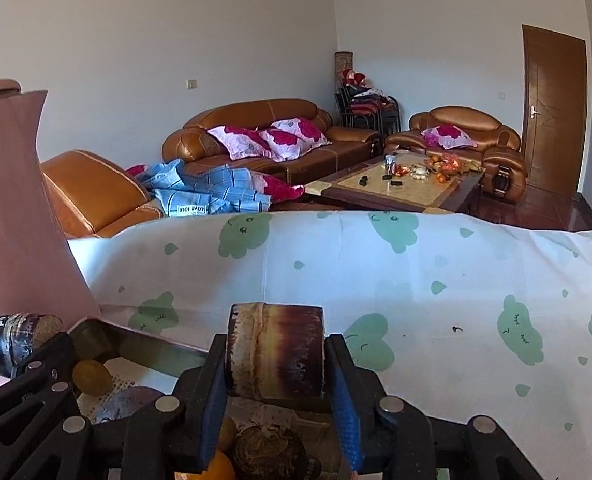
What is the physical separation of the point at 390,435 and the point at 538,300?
0.262 m

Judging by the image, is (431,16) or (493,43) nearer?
(493,43)

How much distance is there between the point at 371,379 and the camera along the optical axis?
0.084 metres

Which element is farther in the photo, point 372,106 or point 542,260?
point 372,106

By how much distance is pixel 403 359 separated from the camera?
21.0cm

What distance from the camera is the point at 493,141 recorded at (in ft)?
9.437

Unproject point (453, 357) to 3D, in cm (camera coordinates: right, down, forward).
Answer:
(12.0, 8.6, 20.7)

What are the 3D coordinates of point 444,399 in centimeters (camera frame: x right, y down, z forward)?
(10.0, 10.3, 17.5)

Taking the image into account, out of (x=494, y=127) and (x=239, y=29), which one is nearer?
(x=239, y=29)

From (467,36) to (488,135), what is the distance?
54.73 inches

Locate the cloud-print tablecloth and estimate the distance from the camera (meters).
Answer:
(454, 309), 0.241 meters

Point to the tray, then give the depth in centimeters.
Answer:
(148, 342), 18.2 centimeters

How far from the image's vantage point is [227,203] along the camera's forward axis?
103.2 centimetres

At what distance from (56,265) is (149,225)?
13.2cm

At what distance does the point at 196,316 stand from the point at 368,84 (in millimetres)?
4493

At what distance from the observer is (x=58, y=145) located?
65.92 inches

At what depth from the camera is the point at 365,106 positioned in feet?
11.795

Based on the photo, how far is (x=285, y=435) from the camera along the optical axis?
0.464ft

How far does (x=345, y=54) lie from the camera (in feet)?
12.999
